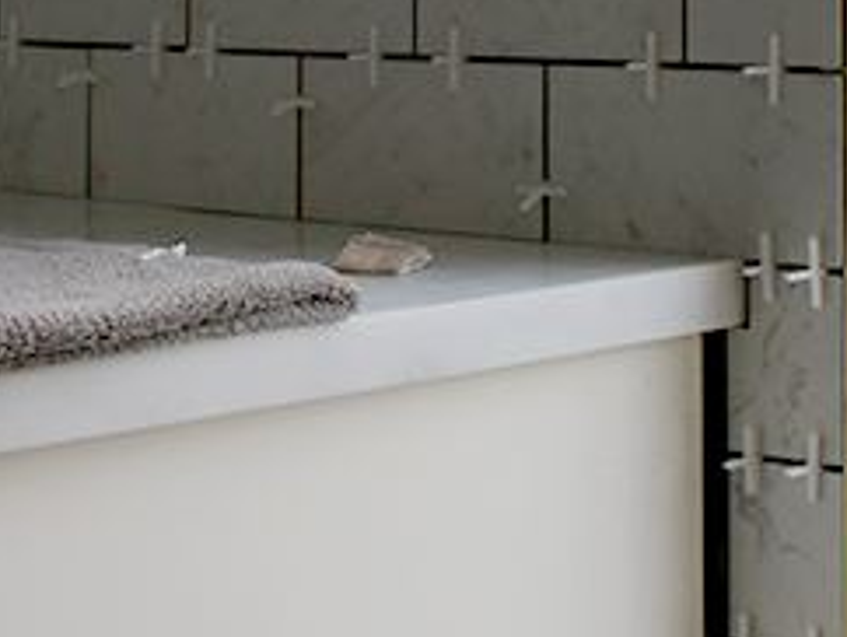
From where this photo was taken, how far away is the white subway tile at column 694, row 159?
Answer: 145 centimetres
